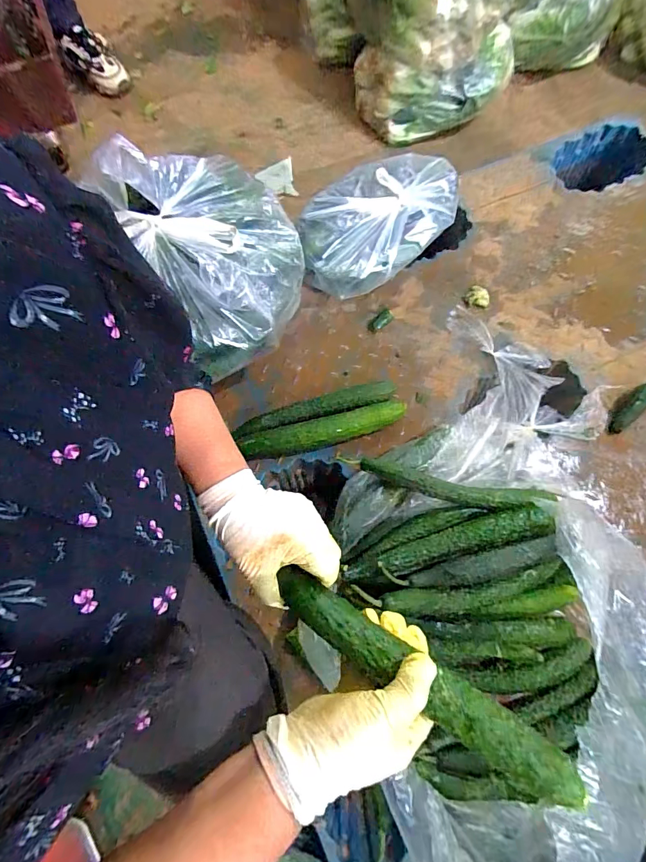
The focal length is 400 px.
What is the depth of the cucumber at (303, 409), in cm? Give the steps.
Edge pixels: (236, 428), (395, 388)
True span ≈ 28.1 cm
Span in the image = √((395 − 236)² + (428 − 388)²) = 164 px
Depth = focal length × true span ÷ span in the image = 400 × 28.1 ÷ 164 = 68.5 cm
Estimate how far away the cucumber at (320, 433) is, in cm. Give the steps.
Edge pixels: (242, 452), (404, 412)
True span ≈ 28.0 cm
Span in the image = √((404 − 242)² + (452 − 412)²) = 167 px
Depth = focal length × true span ÷ span in the image = 400 × 28.0 ÷ 167 = 67.1 cm
